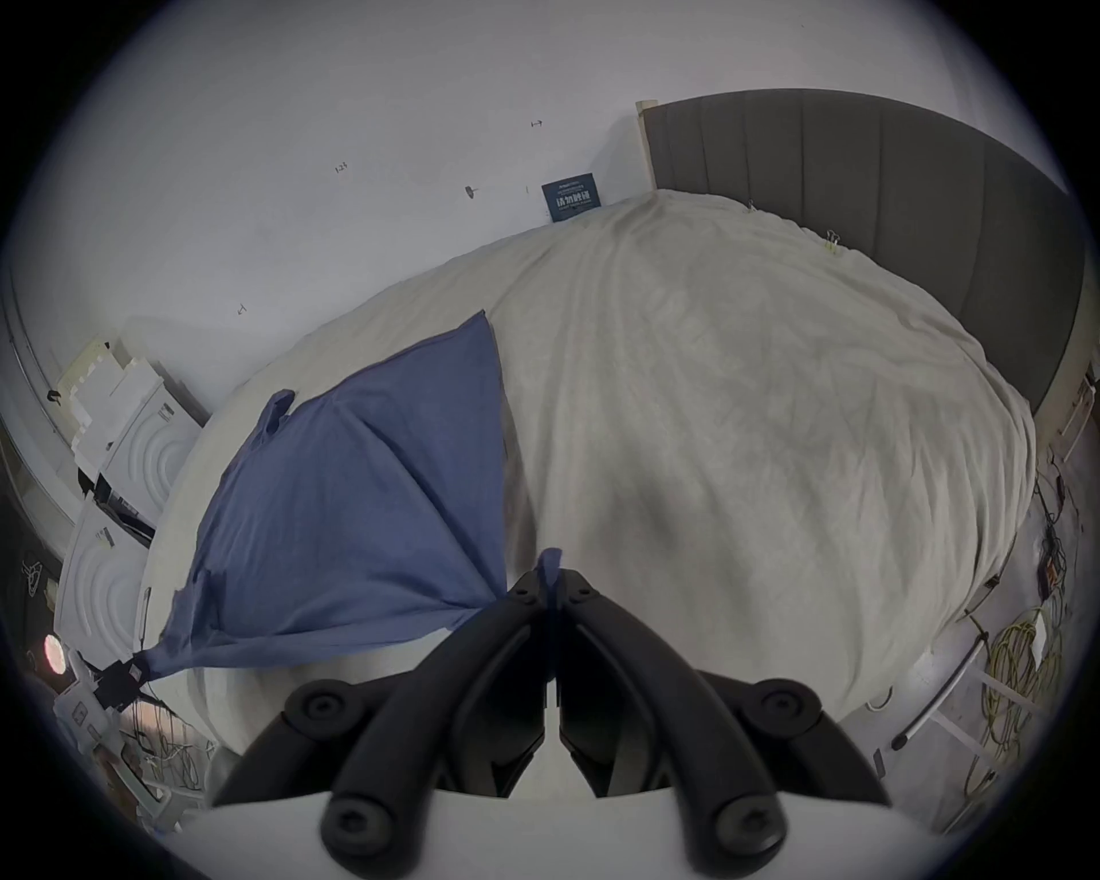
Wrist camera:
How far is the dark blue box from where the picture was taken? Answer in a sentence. From where the picture was taken, the dark blue box is about 88.5cm away.
